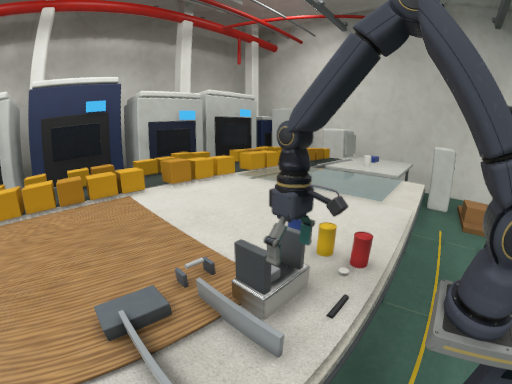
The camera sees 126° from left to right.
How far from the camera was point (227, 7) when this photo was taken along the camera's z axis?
13.383ft

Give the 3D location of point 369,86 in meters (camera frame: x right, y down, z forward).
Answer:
(2.999, -2.788, 5.234)

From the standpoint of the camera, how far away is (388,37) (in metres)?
0.227

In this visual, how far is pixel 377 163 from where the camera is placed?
12.308 ft

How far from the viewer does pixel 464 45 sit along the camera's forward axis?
152 millimetres

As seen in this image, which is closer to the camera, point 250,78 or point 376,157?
point 376,157

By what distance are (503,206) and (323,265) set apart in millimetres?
636

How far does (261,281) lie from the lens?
501 mm

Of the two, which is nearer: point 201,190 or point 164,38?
point 201,190

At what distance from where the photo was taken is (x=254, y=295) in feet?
1.688

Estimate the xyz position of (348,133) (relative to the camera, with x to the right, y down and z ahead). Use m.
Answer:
(1.903, -1.203, 4.444)

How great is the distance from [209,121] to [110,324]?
488.9cm

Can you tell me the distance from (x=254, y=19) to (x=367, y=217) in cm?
571.3

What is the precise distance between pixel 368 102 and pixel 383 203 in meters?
5.075

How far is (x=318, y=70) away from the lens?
6.139 m

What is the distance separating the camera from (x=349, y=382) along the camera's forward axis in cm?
89.2

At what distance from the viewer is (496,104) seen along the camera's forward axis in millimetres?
145

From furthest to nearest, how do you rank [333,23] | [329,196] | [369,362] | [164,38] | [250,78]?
[250,78] → [164,38] → [333,23] → [329,196] → [369,362]

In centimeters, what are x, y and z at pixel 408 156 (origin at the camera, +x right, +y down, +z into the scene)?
(381.0, -88.7, 492.9)

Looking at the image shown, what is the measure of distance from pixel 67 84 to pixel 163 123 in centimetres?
193.0

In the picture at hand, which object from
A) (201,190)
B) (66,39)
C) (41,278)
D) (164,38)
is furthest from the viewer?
(164,38)

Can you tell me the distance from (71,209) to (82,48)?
5192mm

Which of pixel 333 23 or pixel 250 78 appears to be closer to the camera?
pixel 333 23
